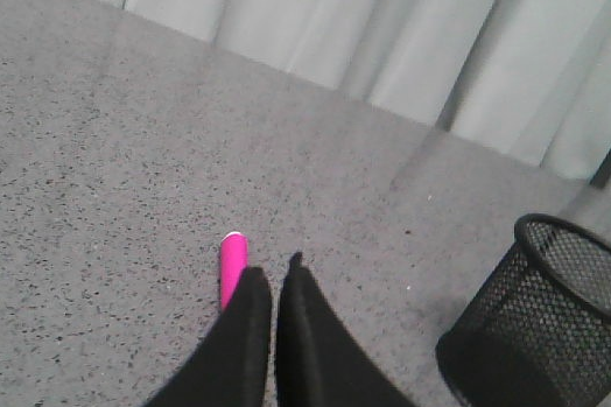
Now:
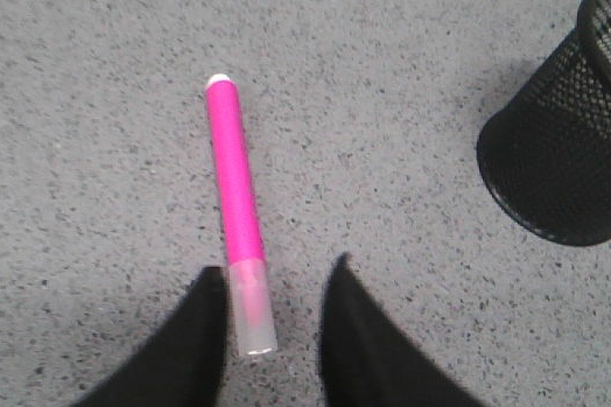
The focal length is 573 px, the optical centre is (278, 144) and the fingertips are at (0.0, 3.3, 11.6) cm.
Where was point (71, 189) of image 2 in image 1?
[99, 279]
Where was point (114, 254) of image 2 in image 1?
[123, 336]
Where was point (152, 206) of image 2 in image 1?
[162, 310]
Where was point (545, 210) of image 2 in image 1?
[494, 405]
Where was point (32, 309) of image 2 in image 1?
[44, 355]
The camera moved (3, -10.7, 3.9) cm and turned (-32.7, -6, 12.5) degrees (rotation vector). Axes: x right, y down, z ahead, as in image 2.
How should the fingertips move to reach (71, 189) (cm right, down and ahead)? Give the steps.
Same point in image 1: (99, 279)
Lens distortion: small
With the camera's turn undone = (99, 279) rotated by (32.7, 6, -12.5) degrees = (158, -25)
Disparity in y = -25 − 189 = -214 px
Pixels from centre = -25 − 144 = -169 px
Depth = (focal length × move down − pixels from centre × move ahead) ÷ disparity = (573 × (-10.7) − (-169) × 3.9) ÷ (-214) = (-6131.1 − (-659.1)) ÷ (-214) = -5472 ÷ (-214) = 25.6 cm
Right of the camera = (x − centre x) × depth ÷ focal length = (71 − 278) × 25.6 ÷ 573 = -9.2 cm
Down from the camera = (y − centre y) × depth ÷ focal length = (189 − 144) × 25.6 ÷ 573 = 2.0 cm
From the fingertips = (right, down, depth) − fingertips = (-9.2, 2.0, 25.6) − (0.0, 3.3, 11.6) = (-9.2, -1.3, 14.0) cm
Is that point where the fingertips would close? no
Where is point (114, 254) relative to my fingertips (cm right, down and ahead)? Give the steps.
Same point in image 1: (123, 336)
Lens distortion: small
With the camera's turn undone = (123, 336) rotated by (32.7, 6, -12.5) degrees = (198, 22)
Disparity in y = 22 − 254 = -232 px
Pixels from centre = 22 − 144 = -122 px
Depth = (focal length × move down − pixels from centre × move ahead) ÷ disparity = (573 × (-10.7) − (-122) × 3.9) ÷ (-232) = (-6131.1 − (-475.8)) ÷ (-232) = -5655.3 ÷ (-232) = 24.4 cm
Right of the camera = (x − centre x) × depth ÷ focal length = (114 − 278) × 24.4 ÷ 573 = -7.0 cm
Down from the camera = (y − centre y) × depth ÷ focal length = (254 − 144) × 24.4 ÷ 573 = 4.7 cm
From the fingertips = (right, down, depth) − fingertips = (-7.0, 4.7, 24.4) − (0.0, 3.3, 11.6) = (-7.0, 1.4, 12.8) cm
Is that point where the fingertips would close? no
